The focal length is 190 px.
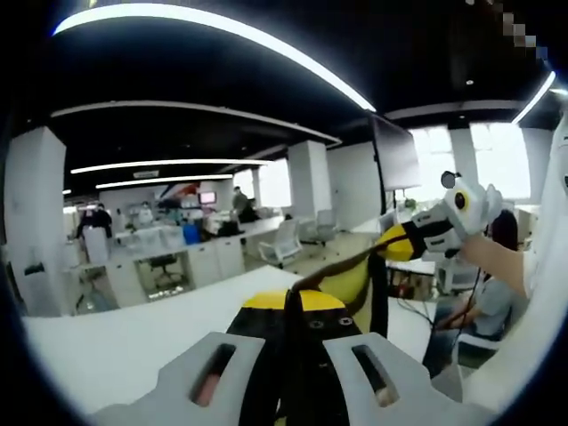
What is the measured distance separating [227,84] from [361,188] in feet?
13.508

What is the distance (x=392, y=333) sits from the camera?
507 mm

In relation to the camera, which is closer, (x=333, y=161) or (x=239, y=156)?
(x=333, y=161)

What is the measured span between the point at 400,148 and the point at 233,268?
98.83 inches

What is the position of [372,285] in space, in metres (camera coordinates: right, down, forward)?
(0.118, 0.098, 0.221)

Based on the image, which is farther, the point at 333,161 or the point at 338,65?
the point at 333,161

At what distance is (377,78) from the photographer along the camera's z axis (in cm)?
207.7

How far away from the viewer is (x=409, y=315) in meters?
0.574

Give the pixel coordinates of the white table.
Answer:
(106, 342)

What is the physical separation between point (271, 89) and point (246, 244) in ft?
10.588

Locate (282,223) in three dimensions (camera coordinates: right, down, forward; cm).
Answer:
(-1.9, 15.0, 266.7)

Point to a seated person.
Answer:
[484,302]

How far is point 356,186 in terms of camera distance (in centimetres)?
489.1

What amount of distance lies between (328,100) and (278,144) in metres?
2.222

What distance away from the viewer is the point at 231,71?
1.894 metres

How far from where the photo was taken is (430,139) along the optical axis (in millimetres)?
3211

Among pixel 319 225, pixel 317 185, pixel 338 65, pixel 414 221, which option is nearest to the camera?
pixel 414 221

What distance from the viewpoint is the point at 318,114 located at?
340.2cm

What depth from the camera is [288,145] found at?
5.020 m
